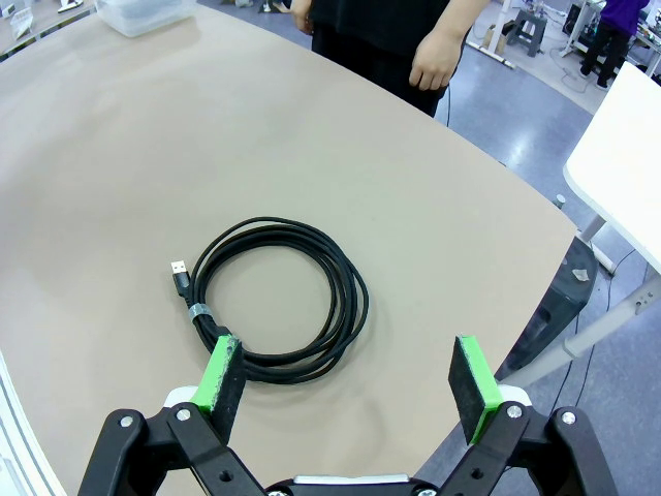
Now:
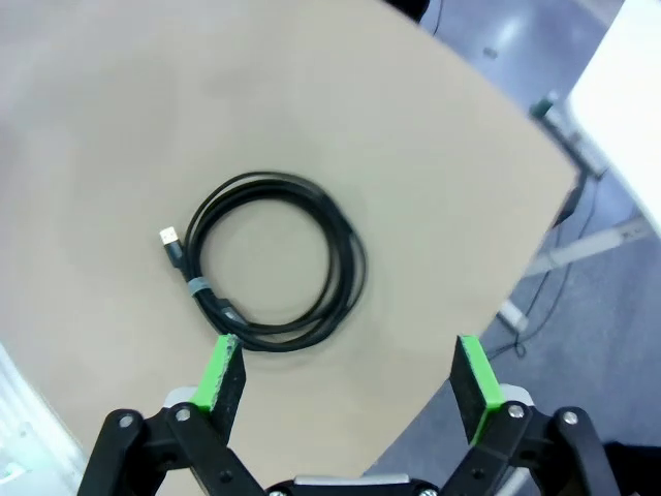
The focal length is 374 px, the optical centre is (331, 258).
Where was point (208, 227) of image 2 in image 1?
[216, 265]
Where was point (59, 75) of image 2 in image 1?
[97, 133]
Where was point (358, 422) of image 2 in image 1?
[360, 468]
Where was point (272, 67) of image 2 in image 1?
[286, 141]
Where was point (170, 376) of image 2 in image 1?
[159, 402]
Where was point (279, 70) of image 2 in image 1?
[293, 143]
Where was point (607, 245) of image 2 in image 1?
[622, 319]
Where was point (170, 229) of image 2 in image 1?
[181, 263]
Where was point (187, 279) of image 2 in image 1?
[190, 305]
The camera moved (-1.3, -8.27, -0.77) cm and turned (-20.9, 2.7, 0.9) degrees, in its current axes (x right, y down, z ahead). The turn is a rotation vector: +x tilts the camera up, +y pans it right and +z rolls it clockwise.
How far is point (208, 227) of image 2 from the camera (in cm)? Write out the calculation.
In image 1: (216, 265)
Lens distortion: small
Without the rotation = (216, 265) rotated by (20.9, -2.7, -0.9) degrees = (187, 124)
Disparity in y = 124 − 227 = -103 px
Pixels from centre = 124 − 258 = -134 px
Depth = (focal length × move down − pixels from centre × move ahead) ÷ disparity = (374 × (-8.27) − (-134) × (-0.77)) ÷ (-103) = (-3092.98 − 103.18) ÷ (-103) = -3196.16 ÷ (-103) = 31.0 cm
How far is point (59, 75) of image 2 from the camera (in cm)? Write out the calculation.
In image 1: (97, 133)
Lens distortion: too large to triangulate
Depth ≈ 33.2 cm
